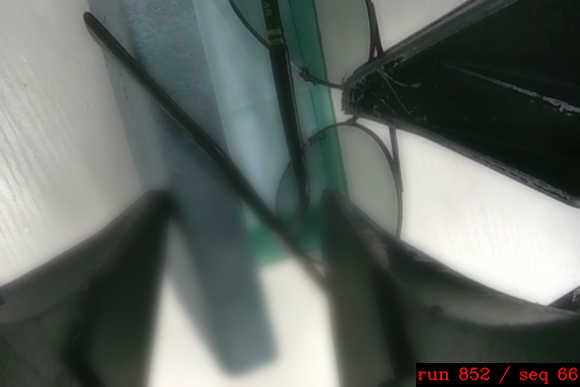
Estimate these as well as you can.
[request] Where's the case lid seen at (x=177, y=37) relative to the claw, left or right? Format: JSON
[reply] {"value": "left"}
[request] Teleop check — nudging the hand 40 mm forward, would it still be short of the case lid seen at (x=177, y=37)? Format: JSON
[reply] {"value": false}
